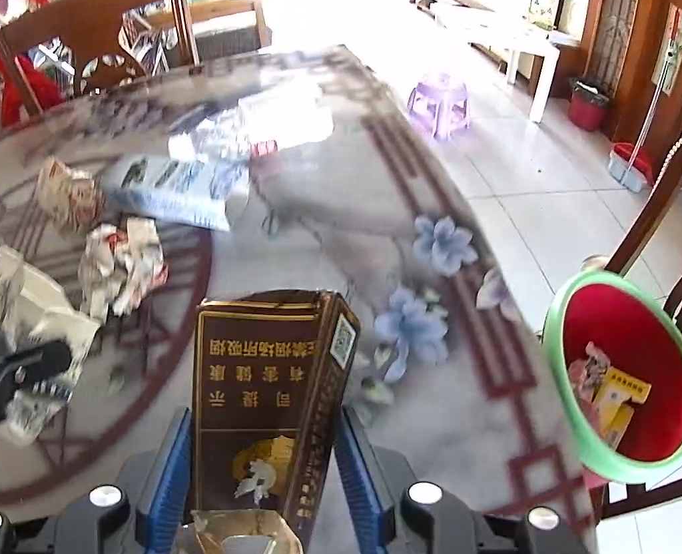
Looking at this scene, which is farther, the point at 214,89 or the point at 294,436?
the point at 214,89

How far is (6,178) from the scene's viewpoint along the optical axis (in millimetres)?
445

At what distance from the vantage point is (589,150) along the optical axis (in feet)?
5.94

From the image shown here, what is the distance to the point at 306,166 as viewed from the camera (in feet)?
1.35

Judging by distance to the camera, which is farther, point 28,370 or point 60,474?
point 60,474

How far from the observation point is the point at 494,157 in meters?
1.70

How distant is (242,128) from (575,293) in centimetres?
40.2

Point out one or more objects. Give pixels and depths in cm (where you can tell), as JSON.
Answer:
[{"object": "bin", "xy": [621, 376]}, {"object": "dark brown cigarette pack", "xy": [268, 416], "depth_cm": 10.9}]

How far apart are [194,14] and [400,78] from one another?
117.4 cm

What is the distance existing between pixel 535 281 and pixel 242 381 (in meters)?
1.36

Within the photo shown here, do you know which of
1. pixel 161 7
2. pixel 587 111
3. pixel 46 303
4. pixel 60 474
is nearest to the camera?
pixel 46 303

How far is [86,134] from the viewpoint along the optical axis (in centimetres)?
49.0

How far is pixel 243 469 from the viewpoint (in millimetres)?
109

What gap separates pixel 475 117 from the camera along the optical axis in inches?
75.19

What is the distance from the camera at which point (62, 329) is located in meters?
0.17

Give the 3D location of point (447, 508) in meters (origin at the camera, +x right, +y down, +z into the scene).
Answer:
(0.023, 0.045, 0.072)

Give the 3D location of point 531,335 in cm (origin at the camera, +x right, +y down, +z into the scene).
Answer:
(14.9, 4.1, 29.2)

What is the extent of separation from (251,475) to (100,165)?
1.531ft
